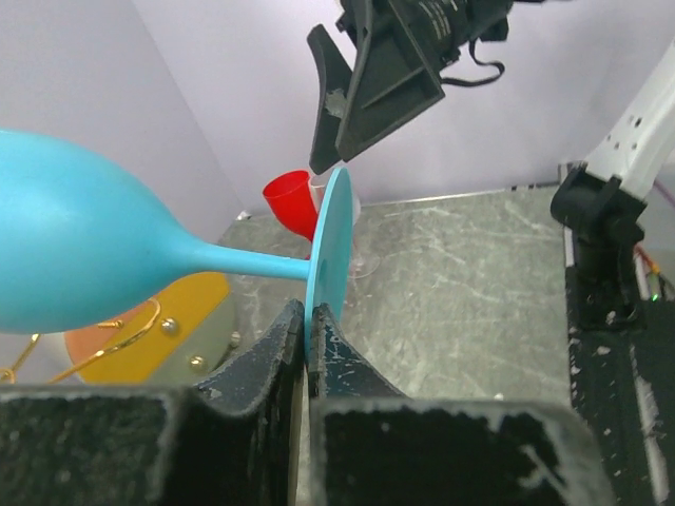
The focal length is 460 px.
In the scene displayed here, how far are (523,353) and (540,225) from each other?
0.255m

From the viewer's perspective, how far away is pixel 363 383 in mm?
82

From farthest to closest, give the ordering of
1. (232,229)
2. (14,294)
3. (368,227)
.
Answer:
(232,229) > (368,227) > (14,294)

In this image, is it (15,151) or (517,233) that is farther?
(517,233)

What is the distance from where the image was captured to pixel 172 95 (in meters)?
0.938

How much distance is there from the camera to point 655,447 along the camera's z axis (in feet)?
1.382

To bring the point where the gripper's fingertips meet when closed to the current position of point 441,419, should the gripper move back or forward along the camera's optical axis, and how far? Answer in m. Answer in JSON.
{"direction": "back", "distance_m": 0.116}

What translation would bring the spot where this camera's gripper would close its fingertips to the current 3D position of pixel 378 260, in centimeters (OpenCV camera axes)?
(7.8, -0.5, 63.2)

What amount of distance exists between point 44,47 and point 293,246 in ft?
1.740

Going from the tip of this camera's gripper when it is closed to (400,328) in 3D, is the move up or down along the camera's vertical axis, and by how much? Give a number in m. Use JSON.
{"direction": "down", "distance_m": 0.088}

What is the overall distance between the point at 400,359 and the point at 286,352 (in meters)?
0.525

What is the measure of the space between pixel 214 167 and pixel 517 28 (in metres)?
0.673

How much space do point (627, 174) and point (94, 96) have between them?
810 millimetres

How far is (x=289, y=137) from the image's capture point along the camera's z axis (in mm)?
953

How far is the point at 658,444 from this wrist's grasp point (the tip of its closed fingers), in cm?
44.0

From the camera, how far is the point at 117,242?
0.150 m

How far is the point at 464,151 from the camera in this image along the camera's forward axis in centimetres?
85.7

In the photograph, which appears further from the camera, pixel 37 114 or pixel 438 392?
pixel 37 114

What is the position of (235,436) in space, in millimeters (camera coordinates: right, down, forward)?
(-10, 18, 43)

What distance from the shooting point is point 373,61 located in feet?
0.983

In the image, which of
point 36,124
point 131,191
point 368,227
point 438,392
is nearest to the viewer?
point 131,191

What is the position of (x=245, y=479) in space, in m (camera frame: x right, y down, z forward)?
(-0.011, 0.027, 0.053)

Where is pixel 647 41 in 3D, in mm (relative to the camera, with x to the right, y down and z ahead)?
(448, -306, 661)

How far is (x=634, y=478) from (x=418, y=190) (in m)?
0.637

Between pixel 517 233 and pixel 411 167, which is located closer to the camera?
pixel 517 233

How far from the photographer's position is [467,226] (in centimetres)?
77.7

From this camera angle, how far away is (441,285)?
68.5 centimetres
